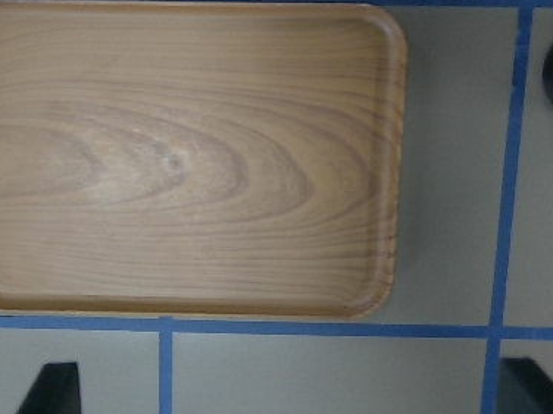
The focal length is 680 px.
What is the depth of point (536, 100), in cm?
47.1
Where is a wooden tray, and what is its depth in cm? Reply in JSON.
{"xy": [165, 159], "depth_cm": 48.0}
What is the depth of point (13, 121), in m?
0.477
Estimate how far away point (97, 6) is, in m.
0.462
